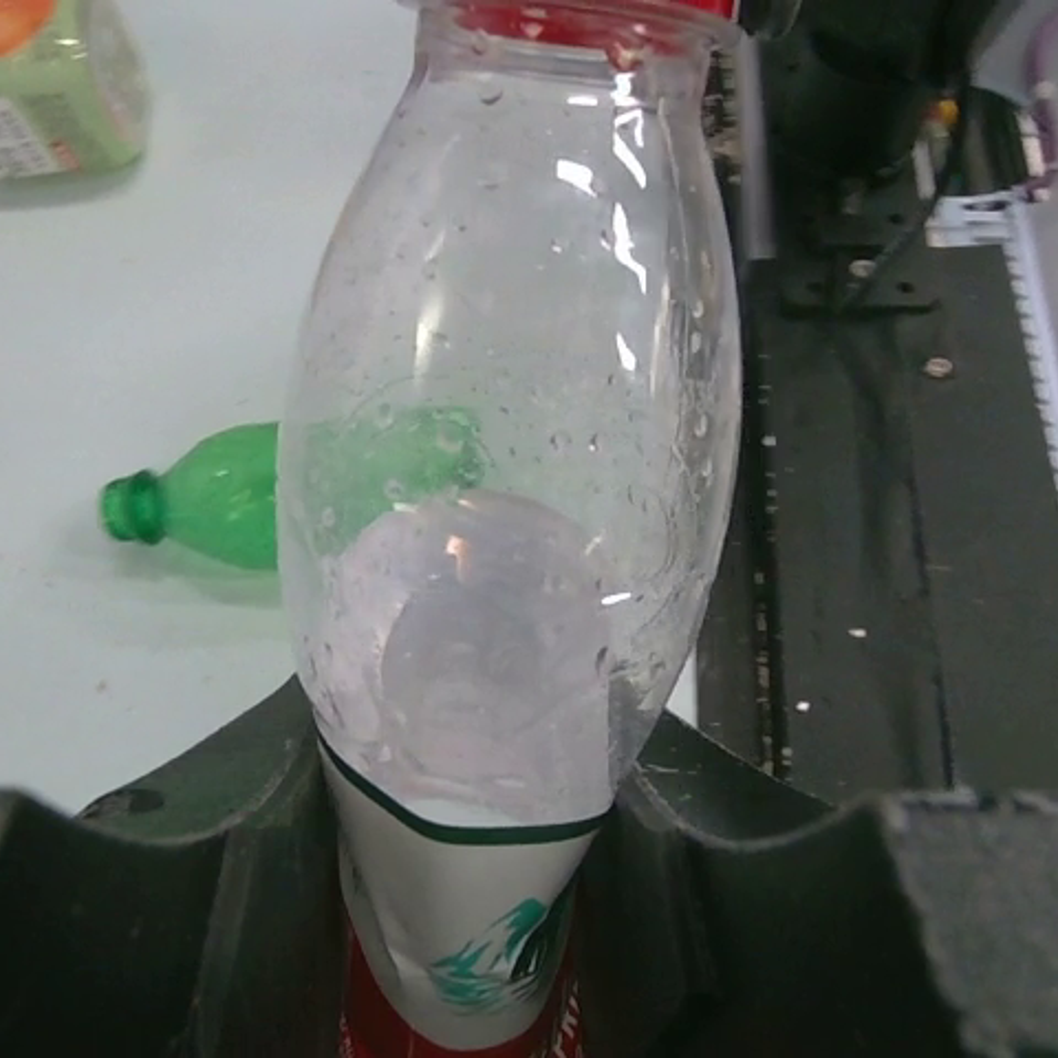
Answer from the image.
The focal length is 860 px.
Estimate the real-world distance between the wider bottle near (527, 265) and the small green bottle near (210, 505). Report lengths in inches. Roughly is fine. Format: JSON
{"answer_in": 12}
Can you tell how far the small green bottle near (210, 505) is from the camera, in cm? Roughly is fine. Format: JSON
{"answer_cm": 35}
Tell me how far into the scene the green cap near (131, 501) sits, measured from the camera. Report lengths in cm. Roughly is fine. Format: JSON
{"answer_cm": 36}
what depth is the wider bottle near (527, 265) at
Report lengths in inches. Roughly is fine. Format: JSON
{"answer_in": 3}
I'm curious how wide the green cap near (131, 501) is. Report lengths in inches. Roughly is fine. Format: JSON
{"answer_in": 1}
